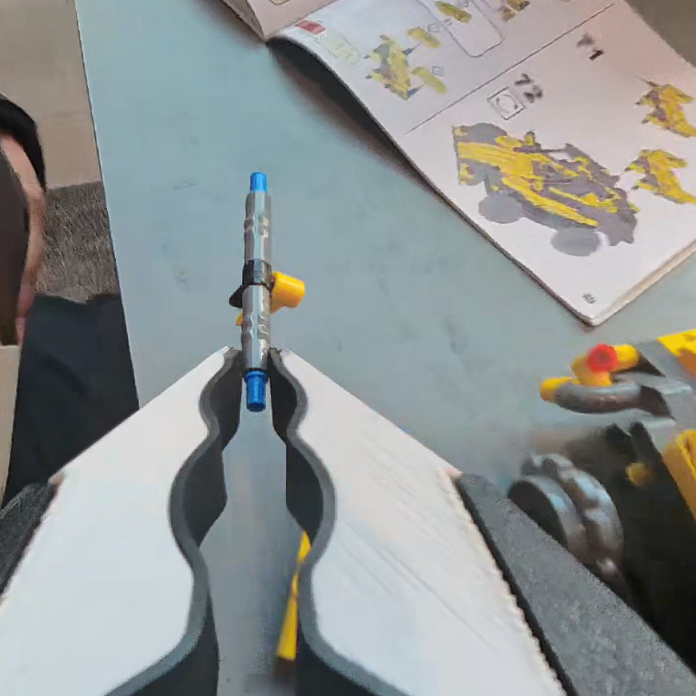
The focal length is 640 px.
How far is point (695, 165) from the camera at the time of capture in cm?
27.5

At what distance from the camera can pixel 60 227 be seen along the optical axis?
3.505 ft

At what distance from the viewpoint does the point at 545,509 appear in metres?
0.170

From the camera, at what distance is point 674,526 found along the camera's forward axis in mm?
173

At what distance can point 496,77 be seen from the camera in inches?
11.09

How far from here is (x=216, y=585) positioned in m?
0.177

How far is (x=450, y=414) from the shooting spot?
0.700 feet

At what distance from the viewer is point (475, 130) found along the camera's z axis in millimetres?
271

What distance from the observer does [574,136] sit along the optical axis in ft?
0.910

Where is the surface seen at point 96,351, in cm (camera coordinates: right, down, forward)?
(-13.8, 0.4, 33.2)
